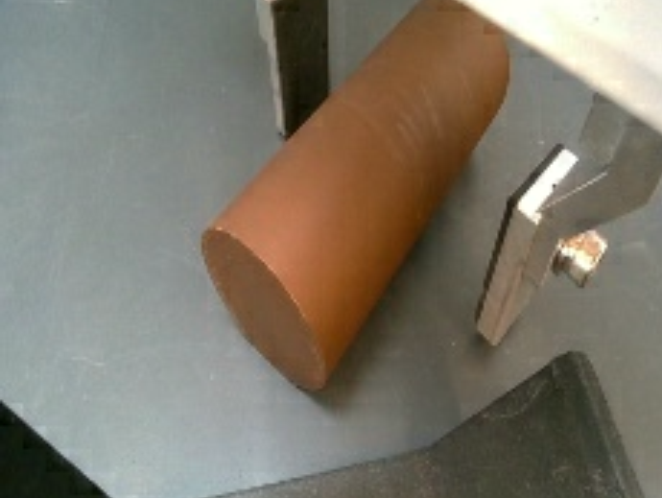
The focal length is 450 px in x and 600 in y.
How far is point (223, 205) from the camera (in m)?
0.153
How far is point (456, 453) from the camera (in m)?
0.105
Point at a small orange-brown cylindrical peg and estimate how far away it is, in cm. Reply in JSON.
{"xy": [312, 246], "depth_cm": 9.9}
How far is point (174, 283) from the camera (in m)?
0.139
